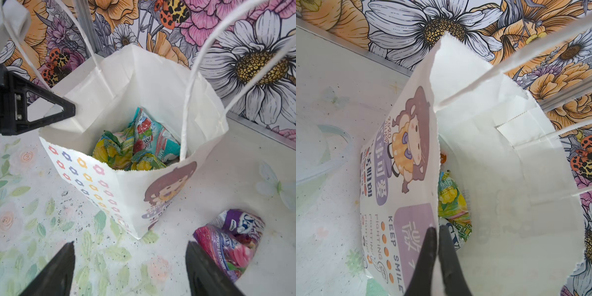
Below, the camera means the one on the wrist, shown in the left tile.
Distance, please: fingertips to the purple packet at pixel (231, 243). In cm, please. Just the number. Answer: 26.4
